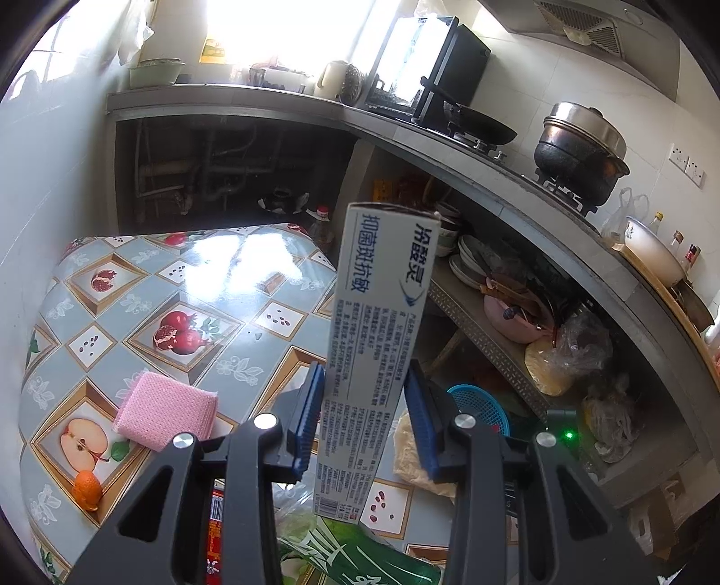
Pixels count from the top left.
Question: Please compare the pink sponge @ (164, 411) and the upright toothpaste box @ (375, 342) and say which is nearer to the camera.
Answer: upright toothpaste box

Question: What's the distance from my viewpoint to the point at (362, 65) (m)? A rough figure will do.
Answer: 1.07

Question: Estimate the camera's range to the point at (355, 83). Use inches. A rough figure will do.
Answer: 44

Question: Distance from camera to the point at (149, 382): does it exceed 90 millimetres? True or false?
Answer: true

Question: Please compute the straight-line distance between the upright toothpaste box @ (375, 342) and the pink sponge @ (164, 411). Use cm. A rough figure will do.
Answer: 23

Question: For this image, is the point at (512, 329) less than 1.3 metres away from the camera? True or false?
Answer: true

